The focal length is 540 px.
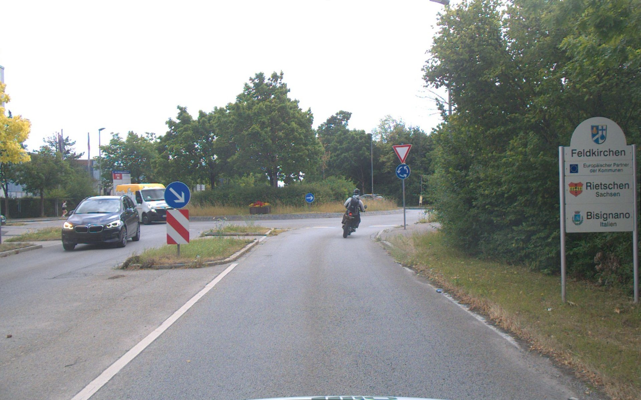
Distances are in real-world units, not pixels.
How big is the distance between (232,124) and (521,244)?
28.1 meters

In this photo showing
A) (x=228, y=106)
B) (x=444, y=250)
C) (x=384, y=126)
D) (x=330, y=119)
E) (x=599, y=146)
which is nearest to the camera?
(x=599, y=146)

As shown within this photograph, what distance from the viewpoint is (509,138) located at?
1186 centimetres

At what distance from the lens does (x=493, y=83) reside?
11.1m

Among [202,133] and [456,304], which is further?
[202,133]

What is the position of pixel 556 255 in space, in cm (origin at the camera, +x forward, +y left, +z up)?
(987, -422, -103)

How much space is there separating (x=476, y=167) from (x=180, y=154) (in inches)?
1214

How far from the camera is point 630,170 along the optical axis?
7766 millimetres

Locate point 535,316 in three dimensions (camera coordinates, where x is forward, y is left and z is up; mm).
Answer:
(6830, -2661, -1443)

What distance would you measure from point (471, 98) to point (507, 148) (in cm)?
138

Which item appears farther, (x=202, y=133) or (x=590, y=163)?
(x=202, y=133)

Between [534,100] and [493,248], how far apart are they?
10.6 feet

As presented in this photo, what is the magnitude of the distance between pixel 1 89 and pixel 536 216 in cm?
1545

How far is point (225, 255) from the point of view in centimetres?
1335

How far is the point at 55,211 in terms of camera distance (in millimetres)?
50007

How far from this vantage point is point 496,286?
8.94m

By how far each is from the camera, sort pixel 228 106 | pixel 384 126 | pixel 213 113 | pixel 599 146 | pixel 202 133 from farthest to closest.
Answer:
pixel 384 126 → pixel 213 113 → pixel 202 133 → pixel 228 106 → pixel 599 146

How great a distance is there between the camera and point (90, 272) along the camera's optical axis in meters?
11.4

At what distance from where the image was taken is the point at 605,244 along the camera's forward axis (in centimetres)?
964

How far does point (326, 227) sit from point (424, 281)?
1691 centimetres

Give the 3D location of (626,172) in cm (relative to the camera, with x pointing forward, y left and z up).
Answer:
(776, -433, 34)

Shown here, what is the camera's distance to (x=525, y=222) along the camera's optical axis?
1093 cm

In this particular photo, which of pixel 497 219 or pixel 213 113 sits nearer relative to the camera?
pixel 497 219
